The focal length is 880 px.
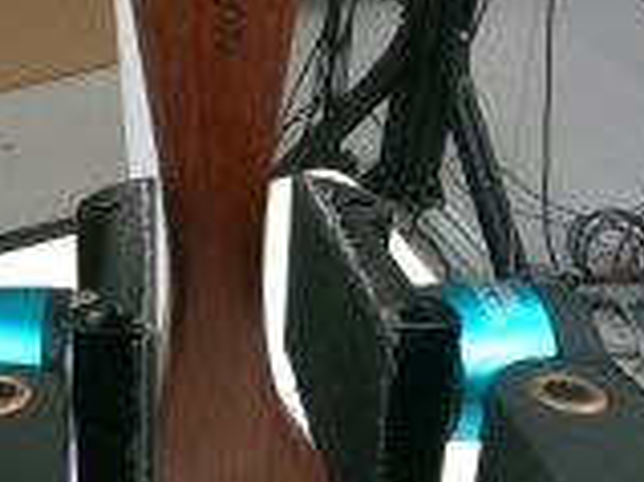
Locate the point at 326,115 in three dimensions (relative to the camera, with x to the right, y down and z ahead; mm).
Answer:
(2, -206, 1473)

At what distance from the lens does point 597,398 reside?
0.07m

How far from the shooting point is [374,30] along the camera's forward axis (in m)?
2.09

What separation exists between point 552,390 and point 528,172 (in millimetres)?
1714

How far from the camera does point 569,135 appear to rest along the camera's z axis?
183.6 cm

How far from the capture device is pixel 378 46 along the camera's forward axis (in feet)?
6.70

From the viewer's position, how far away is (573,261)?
1508 millimetres

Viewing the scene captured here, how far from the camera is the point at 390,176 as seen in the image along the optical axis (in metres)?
1.56

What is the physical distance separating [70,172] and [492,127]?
2.741ft

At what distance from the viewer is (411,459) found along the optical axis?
0.266 ft

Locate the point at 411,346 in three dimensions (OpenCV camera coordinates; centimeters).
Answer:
(0.7, 0.9, 7.8)

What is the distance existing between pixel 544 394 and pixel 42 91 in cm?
185.0

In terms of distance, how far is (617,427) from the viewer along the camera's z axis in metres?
0.07

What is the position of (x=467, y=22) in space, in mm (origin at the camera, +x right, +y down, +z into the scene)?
(213, -333, 1403)

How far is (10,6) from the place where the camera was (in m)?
1.69
